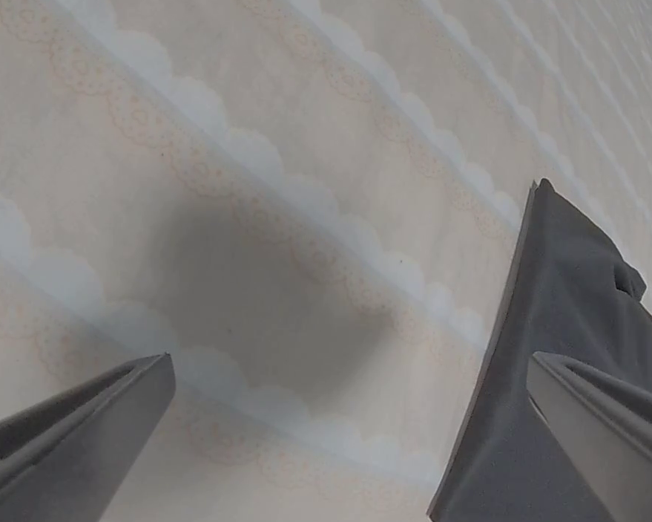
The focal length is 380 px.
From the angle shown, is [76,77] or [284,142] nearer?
[76,77]

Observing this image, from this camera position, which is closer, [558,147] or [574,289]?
[574,289]

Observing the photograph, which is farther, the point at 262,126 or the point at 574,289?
the point at 574,289

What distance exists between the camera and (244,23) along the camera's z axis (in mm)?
139

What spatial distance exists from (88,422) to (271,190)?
0.336 ft

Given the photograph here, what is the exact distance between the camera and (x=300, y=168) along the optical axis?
15.3 cm

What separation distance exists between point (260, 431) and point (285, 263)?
65 millimetres

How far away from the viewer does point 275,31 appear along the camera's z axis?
146 millimetres

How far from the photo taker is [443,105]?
0.20 m

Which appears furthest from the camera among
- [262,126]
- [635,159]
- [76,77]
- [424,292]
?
[635,159]

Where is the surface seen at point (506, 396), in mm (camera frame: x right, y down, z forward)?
(94, 75, 194)

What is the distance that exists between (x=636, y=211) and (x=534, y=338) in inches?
10.70

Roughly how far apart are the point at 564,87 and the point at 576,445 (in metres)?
0.31

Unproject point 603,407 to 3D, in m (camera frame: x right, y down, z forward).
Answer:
(0.053, 0.031, 0.065)

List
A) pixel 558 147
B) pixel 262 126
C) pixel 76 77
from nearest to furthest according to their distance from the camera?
pixel 76 77 < pixel 262 126 < pixel 558 147

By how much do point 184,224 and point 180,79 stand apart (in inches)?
2.13

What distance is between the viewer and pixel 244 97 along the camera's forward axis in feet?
0.46

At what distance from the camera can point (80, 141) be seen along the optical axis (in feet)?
0.37

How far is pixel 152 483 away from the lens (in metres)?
0.12

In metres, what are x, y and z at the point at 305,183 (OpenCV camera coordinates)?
(-0.009, -0.031, 0.154)

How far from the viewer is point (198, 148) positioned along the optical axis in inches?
5.21

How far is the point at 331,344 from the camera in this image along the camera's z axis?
159mm

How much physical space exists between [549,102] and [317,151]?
21.7 cm
